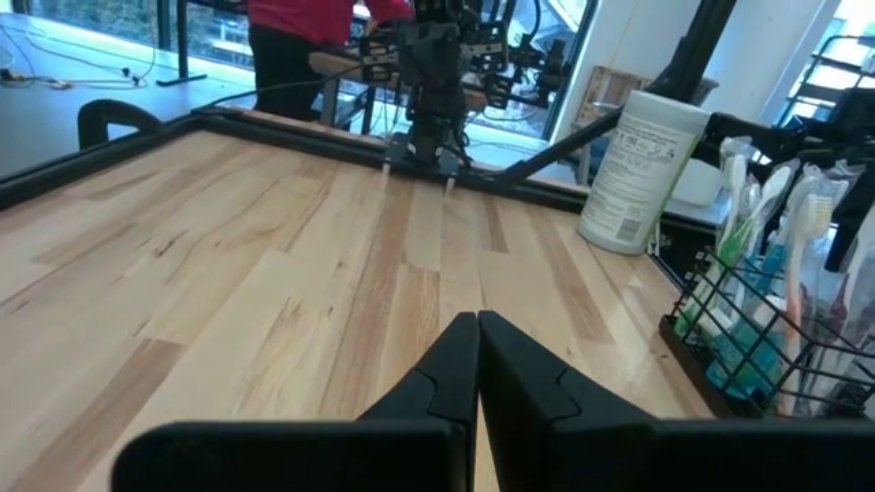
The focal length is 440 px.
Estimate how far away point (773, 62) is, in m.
3.989
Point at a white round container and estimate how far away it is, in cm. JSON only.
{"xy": [661, 127], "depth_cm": 56.4}
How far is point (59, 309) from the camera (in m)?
0.309
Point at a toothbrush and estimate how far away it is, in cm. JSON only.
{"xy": [815, 209], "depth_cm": 30.1}
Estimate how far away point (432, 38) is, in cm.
50.1
